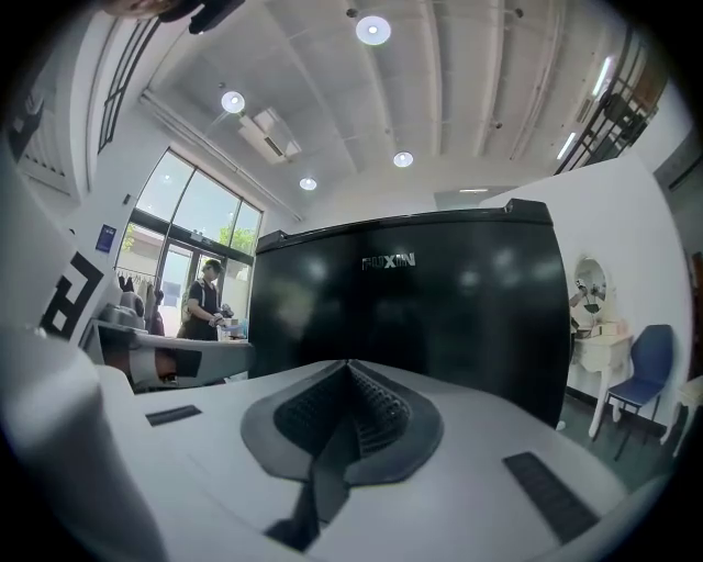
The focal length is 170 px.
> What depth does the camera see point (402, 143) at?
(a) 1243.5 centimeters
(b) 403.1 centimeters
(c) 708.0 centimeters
b
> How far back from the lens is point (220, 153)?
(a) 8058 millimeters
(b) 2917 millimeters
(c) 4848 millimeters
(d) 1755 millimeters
b
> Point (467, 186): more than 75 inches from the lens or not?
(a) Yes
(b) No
a
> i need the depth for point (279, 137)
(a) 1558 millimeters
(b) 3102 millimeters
b
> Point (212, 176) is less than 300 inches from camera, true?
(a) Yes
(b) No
a
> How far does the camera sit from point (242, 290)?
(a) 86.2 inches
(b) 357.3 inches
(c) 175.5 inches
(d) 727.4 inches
c
